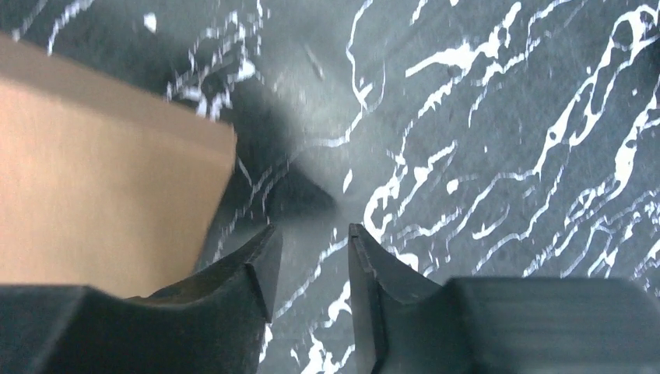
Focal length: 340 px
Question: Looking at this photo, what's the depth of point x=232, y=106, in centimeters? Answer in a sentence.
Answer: That's 14.1 cm.

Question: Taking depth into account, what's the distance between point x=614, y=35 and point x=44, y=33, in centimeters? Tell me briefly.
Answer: Close to 26.0 cm.

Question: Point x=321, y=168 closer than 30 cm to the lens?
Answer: Yes

